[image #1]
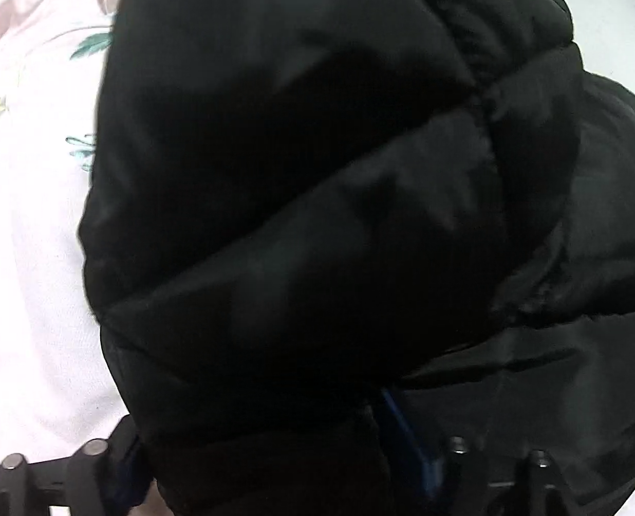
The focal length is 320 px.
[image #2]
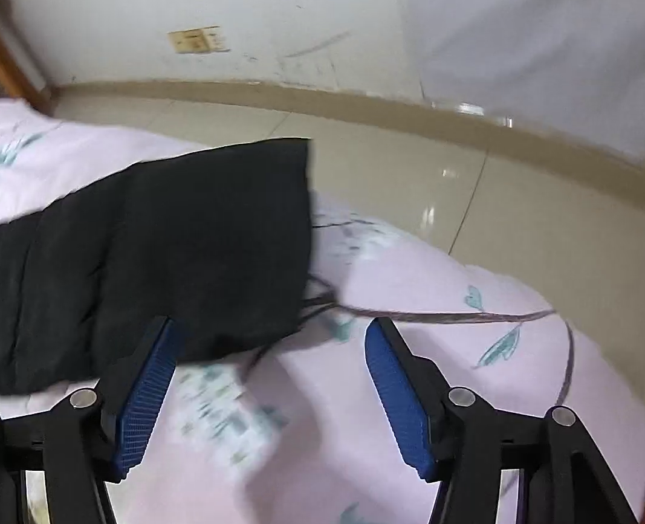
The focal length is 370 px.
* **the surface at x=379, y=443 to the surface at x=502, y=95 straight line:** 79.2 centimeters.
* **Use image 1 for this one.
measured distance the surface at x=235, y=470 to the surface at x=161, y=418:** 2.6 centimeters.
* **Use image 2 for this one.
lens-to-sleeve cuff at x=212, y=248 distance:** 18.0 centimeters.
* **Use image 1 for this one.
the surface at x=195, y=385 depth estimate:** 7.4 centimeters.
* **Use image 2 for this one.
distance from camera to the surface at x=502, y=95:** 68.3 centimeters.
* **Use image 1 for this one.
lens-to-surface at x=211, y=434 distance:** 7.4 centimeters.
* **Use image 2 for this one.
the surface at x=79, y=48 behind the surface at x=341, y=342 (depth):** 119.9 centimeters.
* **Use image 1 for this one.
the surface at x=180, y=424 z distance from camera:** 7.2 centimeters.
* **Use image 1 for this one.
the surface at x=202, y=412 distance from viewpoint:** 7.3 centimeters.
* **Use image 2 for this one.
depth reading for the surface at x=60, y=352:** 17.5 centimeters.
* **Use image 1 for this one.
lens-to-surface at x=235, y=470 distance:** 7.3 centimeters.
